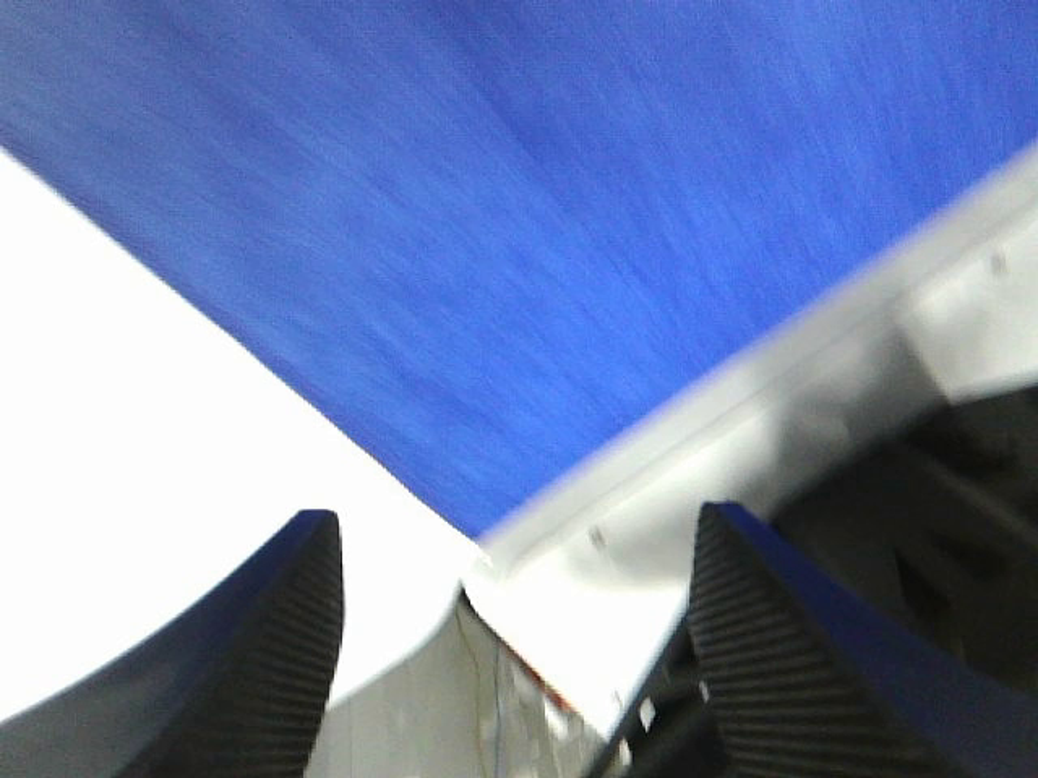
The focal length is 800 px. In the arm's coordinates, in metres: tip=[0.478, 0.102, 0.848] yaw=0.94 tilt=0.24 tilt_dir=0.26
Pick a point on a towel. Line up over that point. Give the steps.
Towel: pixel (487, 227)
Going straight down, the gripper lands at: (434, 264)
Gap right in the picture ~ 0.015 m
Gap up in the picture ~ 0.010 m
Picture right, in the arm's axes = (cos(yaw), sin(yaw)) = (cos(0.94), sin(0.94)) = (0.590, 0.808)
Picture up, in the arm's axes = (-sin(yaw), cos(yaw)) = (-0.808, 0.590)
Move = gap right * picture right + gap up * picture up = 0.015 * (0.590, 0.808) + 0.010 * (-0.808, 0.590) = (0.001, 0.018) m
New position = tip + move = (0.478, 0.102) + (0.001, 0.018) = (0.479, 0.120) m
Length of the move = sqrt(0.001**2 + 0.018**2) = 0.018 m
Already lined up (within 0.02 m)? 0.018 < 0.02, so yes
